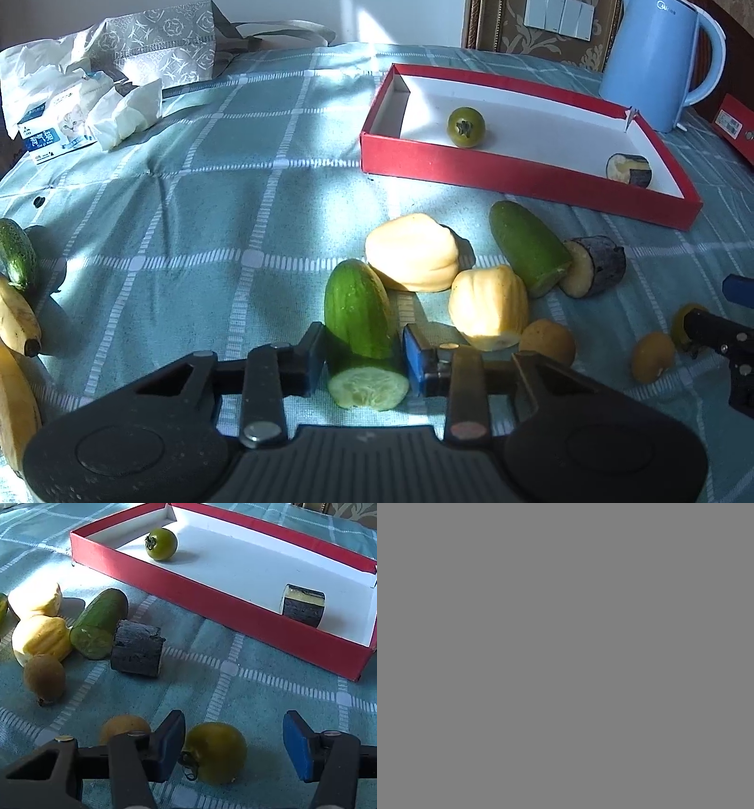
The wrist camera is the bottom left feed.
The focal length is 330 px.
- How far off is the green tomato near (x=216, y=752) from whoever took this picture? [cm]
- Approximately 16 centimetres
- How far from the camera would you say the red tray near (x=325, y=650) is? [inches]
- Approximately 9 inches
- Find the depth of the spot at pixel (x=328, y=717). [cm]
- Approximately 22 centimetres
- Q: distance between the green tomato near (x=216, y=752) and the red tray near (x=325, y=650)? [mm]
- Approximately 130 millimetres
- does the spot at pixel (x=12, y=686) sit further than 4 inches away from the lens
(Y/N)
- Y
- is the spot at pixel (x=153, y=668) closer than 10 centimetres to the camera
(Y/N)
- N
